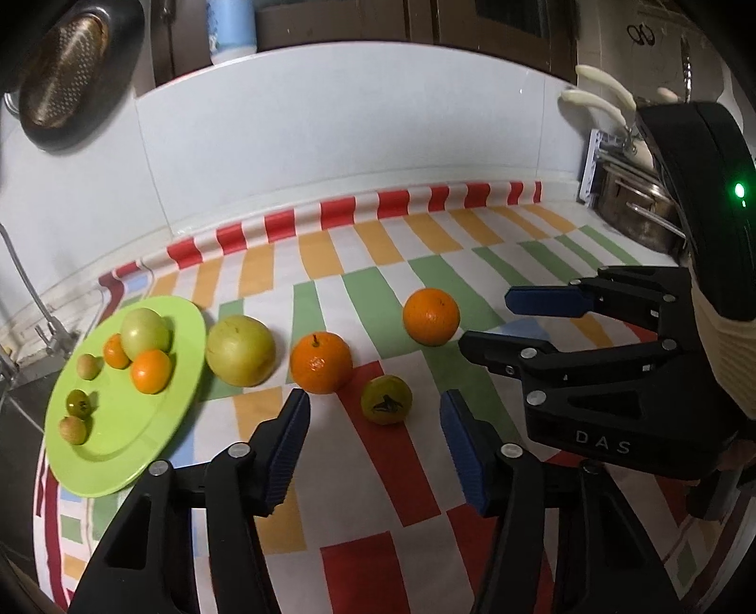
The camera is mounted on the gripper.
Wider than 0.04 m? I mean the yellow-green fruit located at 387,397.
no

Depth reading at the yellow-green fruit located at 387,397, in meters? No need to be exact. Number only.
0.15

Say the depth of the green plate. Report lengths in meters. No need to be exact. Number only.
0.16

